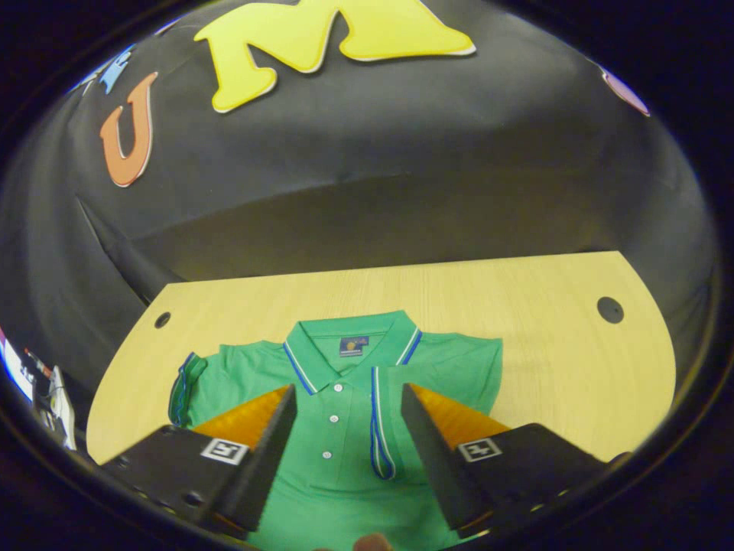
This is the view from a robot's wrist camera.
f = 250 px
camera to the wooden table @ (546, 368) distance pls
21.1 cm
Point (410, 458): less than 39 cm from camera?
yep
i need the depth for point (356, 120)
22.2 cm
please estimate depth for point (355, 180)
28.0 cm
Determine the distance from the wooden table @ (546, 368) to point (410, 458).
19.2 cm
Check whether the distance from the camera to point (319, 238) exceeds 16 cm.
yep
